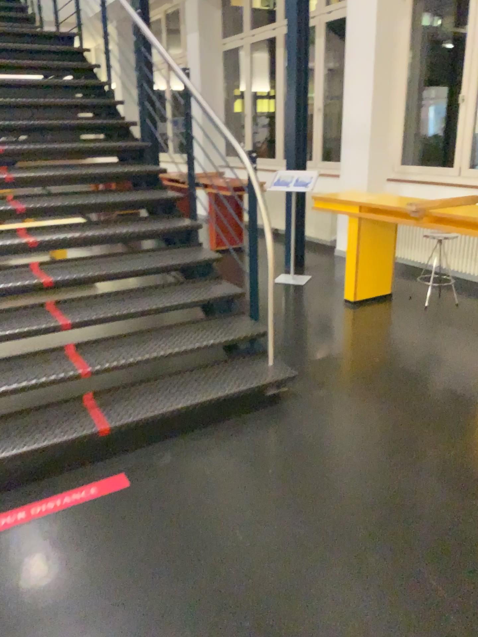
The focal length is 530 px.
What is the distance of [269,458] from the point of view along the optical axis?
2.48m

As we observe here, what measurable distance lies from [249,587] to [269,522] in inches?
12.6

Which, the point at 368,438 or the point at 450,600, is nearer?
the point at 450,600

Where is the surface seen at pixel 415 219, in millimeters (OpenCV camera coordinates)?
(1321, -688, 3959)

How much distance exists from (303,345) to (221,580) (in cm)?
209

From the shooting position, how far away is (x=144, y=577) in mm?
1821

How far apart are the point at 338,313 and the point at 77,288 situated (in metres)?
2.18

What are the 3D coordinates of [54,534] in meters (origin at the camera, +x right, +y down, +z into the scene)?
(-0.70, 0.85, 2.03)

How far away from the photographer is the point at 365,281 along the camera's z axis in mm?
4633

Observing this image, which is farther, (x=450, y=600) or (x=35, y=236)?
(x=35, y=236)

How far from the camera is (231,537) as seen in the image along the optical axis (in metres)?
1.99

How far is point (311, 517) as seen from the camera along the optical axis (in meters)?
2.09

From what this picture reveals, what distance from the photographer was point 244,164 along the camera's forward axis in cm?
311

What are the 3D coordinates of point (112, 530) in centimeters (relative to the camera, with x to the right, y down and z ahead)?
(-48, 84, 205)

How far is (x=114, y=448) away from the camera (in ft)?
8.50

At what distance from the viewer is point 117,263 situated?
3344 millimetres

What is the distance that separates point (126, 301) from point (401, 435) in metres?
1.72

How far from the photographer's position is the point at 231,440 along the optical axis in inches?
104

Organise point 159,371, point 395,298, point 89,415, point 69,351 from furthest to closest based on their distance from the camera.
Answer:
point 395,298 > point 159,371 > point 69,351 > point 89,415

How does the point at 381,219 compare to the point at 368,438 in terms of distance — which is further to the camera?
the point at 381,219

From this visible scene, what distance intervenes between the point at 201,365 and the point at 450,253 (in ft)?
9.03

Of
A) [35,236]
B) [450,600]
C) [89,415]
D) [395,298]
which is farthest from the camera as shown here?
[395,298]

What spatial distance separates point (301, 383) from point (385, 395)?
495 millimetres
